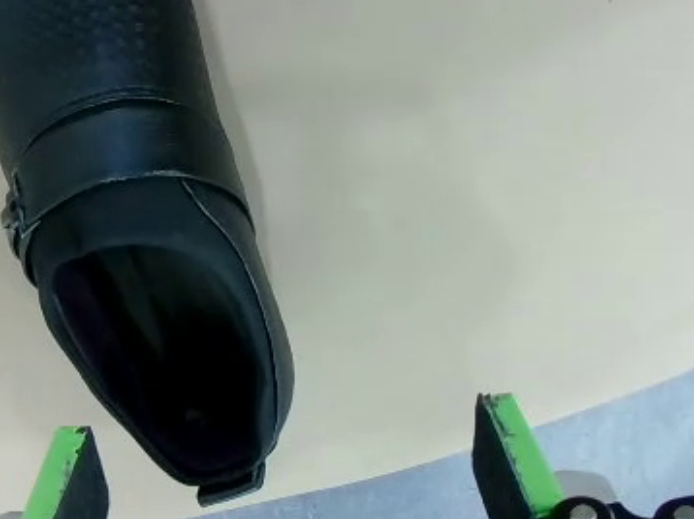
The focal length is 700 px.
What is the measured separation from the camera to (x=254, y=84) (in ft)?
0.894

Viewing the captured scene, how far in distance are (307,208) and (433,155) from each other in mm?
59

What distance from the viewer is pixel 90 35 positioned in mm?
190

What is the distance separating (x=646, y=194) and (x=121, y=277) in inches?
9.91

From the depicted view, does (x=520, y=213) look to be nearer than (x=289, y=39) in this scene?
No

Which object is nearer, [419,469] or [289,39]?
[289,39]

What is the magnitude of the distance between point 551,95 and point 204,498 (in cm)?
21.7

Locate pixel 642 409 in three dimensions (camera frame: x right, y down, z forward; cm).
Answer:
(74.1, 38.3, 163.9)

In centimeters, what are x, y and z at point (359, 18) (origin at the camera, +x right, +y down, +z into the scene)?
(0.6, -9.5, 26.8)

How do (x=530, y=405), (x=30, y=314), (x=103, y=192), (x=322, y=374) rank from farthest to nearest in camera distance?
1. (x=530, y=405)
2. (x=322, y=374)
3. (x=30, y=314)
4. (x=103, y=192)

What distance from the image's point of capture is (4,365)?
1.013 ft

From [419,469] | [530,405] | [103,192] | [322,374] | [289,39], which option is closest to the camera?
[103,192]

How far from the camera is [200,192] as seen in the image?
19.6 cm

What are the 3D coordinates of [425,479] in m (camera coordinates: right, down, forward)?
(0.189, 0.520, 1.609)

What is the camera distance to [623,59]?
295 mm

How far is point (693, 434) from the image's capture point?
1726 mm

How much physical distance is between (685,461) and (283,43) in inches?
75.04

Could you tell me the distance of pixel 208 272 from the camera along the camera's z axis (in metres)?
0.201

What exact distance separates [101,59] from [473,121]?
0.539 ft

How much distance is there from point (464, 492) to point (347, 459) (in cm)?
139.6

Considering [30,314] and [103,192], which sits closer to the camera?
[103,192]

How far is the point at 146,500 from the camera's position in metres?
0.357

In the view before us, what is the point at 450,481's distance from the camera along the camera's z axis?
1.624 meters
